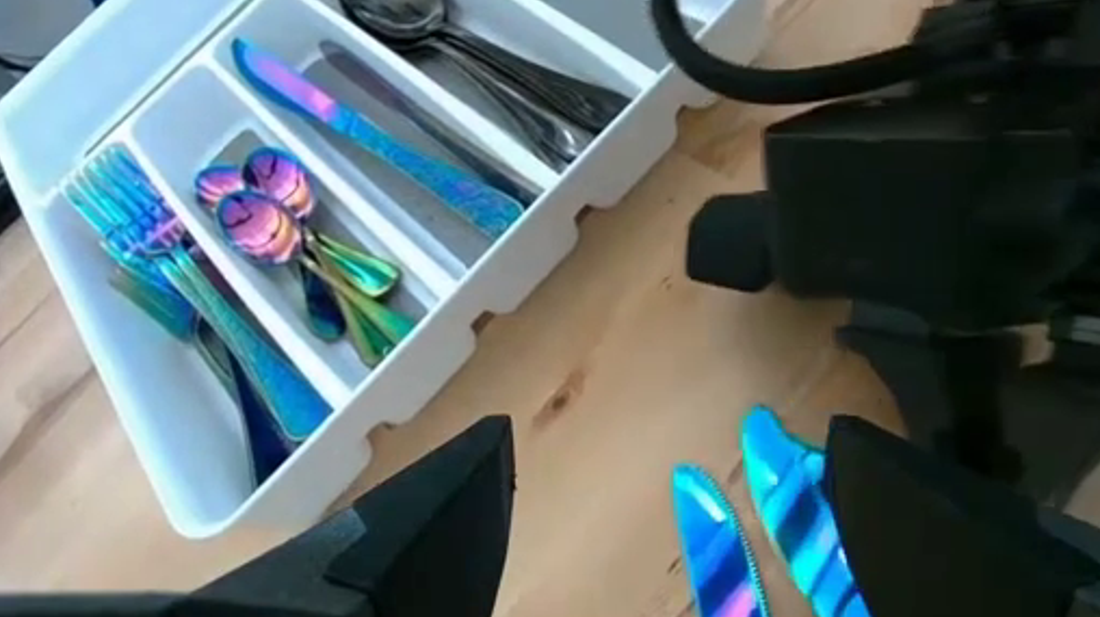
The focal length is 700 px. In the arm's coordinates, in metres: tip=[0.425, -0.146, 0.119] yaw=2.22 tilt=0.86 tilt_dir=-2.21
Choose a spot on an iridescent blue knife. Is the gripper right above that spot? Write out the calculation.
Iridescent blue knife: at (730, 602)
Spot straight below the gripper: (768, 562)
Offset right in the image ≈ -0.011 m
Offset up in the image ≈ -0.012 m
Image right, in the arm's axes = (cos(yaw), sin(yaw)) = (cos(2.22), sin(2.22)) = (-0.605, 0.797)
Image up, in the arm's axes = (-sin(yaw), cos(yaw)) = (-0.797, -0.605)
Move = offset right * image right + offset up * image up = -0.011 * (-0.605, 0.797) + (-0.012) * (-0.797, -0.605) = (0.016, -0.002) m
Goal = tip + move = (0.425, -0.146) + (0.016, -0.002) = (0.441, -0.148) m
Distance to move = sqrt(0.016^2 + (-0.002)^2) = 0.016 m
Lined up (within 0.02 m)? 0.016 < 0.02, so yes
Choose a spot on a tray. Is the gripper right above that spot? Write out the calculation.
Tray: at (139, 89)
Spot straight below the gripper: (768, 562)
Offset right in the image ≈ -0.317 m
Offset up in the image ≈ 0.263 m
Image right, in the arm's axes = (cos(yaw), sin(yaw)) = (cos(2.22), sin(2.22)) = (-0.605, 0.797)
Image up, in the arm's axes = (-sin(yaw), cos(yaw)) = (-0.797, -0.605)
Move = offset right * image right + offset up * image up = -0.317 * (-0.605, 0.797) + 0.263 * (-0.797, -0.605) = (-0.018, -0.412) m
Goal = tip + move = (0.425, -0.146) + (-0.018, -0.412) = (0.407, -0.558) m
Distance to move = sqrt((-0.018)^2 + (-0.412)^2) = 0.412 m
Lined up (within 0.02 m)? 0.412 >= 0.02, so no
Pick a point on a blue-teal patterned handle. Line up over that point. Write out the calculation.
Blue-teal patterned handle: at (297, 408)
Spot straight below the gripper: (768, 562)
Offset right in the image ≈ -0.176 m
Offset up in the image ≈ 0.064 m
Image right, in the arm's axes = (cos(yaw), sin(yaw)) = (cos(2.22), sin(2.22)) = (-0.605, 0.797)
Image up, in the arm's axes = (-sin(yaw), cos(yaw)) = (-0.797, -0.605)
Move = offset right * image right + offset up * image up = -0.176 * (-0.605, 0.797) + 0.064 * (-0.797, -0.605) = (0.055, -0.179) m
Goal = tip + move = (0.425, -0.146) + (0.055, -0.179) = (0.480, -0.325) m
Distance to move = sqrt(0.055^2 + (-0.179)^2) = 0.187 m
Lined up already (within 0.02 m)? 0.187 >= 0.02, so no
